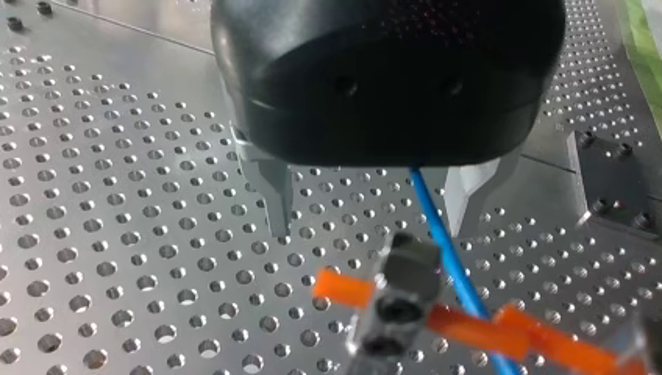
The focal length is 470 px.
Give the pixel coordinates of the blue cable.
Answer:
(433,227)

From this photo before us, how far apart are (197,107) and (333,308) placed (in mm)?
170

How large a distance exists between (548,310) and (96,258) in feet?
0.765

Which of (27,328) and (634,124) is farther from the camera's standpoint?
(634,124)

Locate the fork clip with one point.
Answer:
(400, 294)

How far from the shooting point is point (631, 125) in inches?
16.37

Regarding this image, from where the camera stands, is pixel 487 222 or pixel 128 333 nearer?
pixel 128 333

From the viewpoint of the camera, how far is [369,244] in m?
0.264

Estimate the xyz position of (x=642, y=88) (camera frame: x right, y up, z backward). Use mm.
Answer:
(305, 114, -474)

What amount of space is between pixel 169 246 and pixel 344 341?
99mm

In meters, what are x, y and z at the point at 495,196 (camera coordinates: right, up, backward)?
(0.105, 0.004, -0.315)

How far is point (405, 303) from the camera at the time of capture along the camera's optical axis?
4.4 centimetres

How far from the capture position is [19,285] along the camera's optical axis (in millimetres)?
209

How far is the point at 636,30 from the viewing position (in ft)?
1.906

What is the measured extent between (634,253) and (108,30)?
39.8 cm

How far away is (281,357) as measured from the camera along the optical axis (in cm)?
21.4

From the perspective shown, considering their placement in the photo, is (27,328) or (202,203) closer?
(27,328)

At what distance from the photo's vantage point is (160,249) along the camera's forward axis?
236 mm

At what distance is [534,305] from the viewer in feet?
0.847
